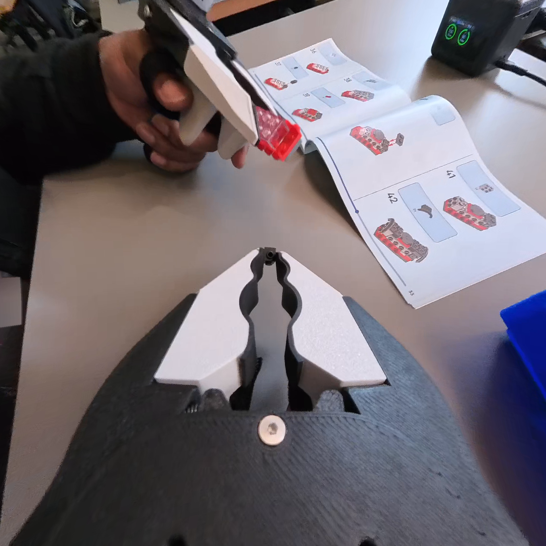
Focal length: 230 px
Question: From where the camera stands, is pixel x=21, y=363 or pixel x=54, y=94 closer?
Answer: pixel x=21, y=363

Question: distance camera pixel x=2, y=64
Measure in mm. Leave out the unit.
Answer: 219

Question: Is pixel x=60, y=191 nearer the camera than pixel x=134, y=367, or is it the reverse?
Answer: pixel x=134, y=367

